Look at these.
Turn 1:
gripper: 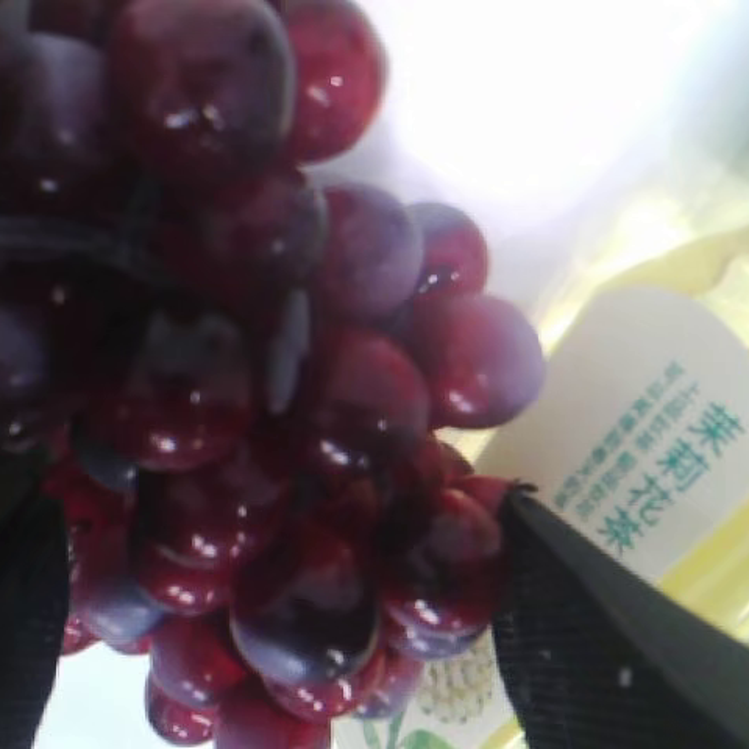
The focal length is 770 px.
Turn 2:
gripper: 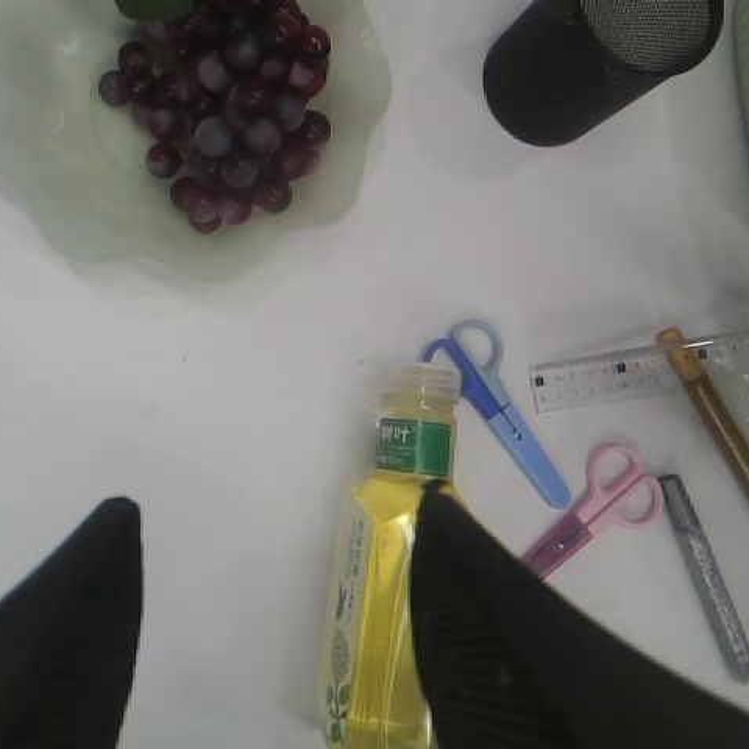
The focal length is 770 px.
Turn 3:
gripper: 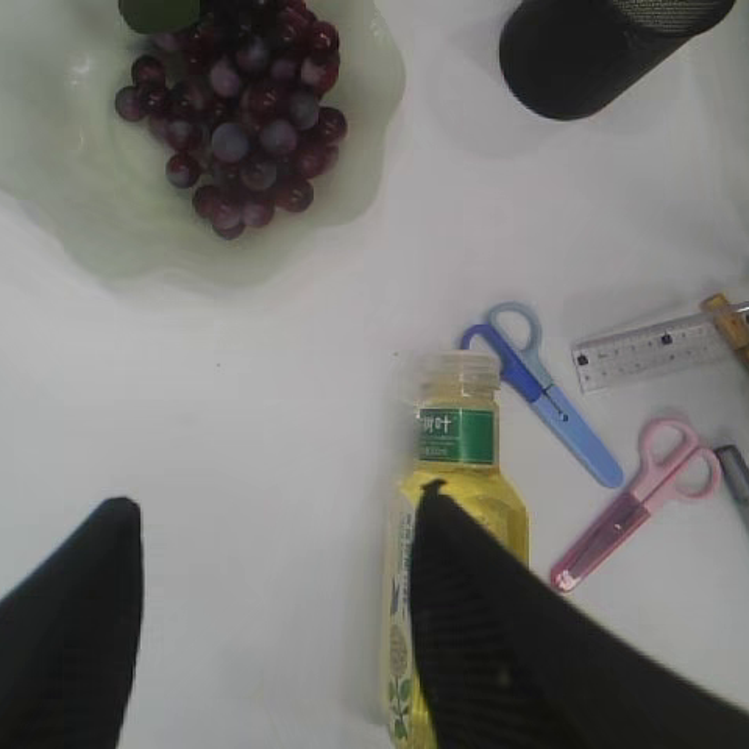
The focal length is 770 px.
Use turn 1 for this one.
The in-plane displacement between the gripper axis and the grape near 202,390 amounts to 0.9cm left and 4.0cm up.
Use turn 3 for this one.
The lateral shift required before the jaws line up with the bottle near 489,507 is 10.7cm right.
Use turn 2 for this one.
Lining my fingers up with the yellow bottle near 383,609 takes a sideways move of 5.5cm right.
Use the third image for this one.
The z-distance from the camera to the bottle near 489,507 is 38.0cm.
